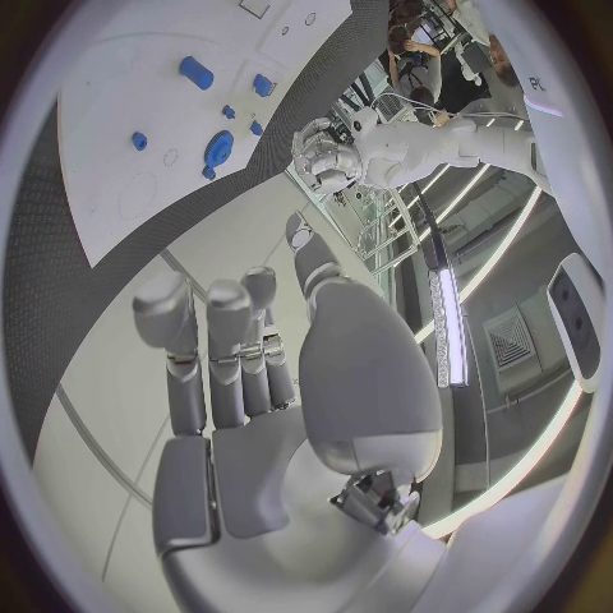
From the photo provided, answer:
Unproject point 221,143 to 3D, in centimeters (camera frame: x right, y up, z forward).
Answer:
(-11.6, 19.2, 19.6)

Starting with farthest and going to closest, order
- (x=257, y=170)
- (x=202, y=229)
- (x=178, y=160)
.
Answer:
1. (x=202, y=229)
2. (x=257, y=170)
3. (x=178, y=160)

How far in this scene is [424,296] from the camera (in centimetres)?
231.9

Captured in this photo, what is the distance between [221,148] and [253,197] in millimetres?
991

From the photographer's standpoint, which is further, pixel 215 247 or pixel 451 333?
pixel 215 247

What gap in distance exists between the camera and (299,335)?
1104 millimetres

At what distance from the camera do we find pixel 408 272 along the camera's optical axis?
9.354 feet

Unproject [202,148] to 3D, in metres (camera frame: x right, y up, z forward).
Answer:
(-0.139, 0.179, 0.182)

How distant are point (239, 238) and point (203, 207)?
2.484 ft

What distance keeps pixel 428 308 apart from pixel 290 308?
7.362 ft

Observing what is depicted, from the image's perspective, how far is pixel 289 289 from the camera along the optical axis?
3.693ft

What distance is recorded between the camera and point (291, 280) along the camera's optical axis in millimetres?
1131

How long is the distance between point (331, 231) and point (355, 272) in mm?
305

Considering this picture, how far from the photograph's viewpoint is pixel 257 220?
42.58 inches

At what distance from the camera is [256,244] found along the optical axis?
1.07 m

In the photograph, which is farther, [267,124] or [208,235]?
[208,235]

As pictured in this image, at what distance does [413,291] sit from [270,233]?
8.468ft

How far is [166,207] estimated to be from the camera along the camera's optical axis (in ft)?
0.70

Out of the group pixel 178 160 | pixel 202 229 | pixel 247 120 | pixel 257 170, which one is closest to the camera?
pixel 178 160

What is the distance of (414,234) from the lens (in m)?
1.16

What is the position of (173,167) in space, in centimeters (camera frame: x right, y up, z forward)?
(-16.5, 14.4, 16.0)

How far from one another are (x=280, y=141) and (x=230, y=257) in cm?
73.9

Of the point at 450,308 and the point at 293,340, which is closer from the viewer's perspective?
the point at 450,308
